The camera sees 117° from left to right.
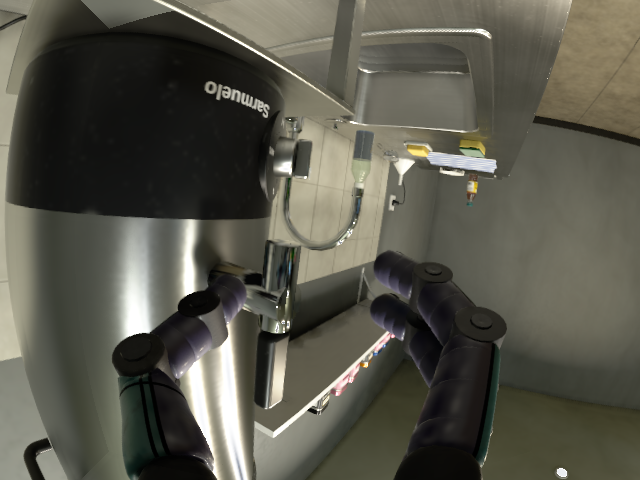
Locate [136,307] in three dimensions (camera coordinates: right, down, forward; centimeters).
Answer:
(-9.6, 3.5, 14.1)

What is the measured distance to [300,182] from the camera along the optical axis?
931mm

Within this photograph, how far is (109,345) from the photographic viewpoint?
13.5cm

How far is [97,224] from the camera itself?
125 mm

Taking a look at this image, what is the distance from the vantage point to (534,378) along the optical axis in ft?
8.139

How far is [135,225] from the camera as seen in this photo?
135mm

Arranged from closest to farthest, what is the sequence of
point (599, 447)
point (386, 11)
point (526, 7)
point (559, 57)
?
1. point (526, 7)
2. point (386, 11)
3. point (559, 57)
4. point (599, 447)

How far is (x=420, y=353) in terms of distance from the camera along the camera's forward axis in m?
0.074

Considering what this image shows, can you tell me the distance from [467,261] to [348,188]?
215.5 centimetres

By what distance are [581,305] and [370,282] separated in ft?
7.804

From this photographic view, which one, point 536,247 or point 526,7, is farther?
point 536,247

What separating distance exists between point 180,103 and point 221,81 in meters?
0.027

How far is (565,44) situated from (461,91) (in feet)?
4.409

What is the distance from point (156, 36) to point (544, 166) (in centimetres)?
324.1

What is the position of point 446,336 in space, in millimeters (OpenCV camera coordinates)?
(27, 20, 60)

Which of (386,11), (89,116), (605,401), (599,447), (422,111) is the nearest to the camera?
(89,116)

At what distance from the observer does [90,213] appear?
12.3 cm

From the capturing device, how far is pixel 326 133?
1.004 m

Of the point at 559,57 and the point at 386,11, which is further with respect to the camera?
the point at 559,57

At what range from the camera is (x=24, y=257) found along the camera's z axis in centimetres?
12.0

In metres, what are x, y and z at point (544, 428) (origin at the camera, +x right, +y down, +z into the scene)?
(1.961, 1.646, 1.876)

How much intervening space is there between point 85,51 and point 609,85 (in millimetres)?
2646

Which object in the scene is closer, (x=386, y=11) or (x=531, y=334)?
(x=386, y=11)
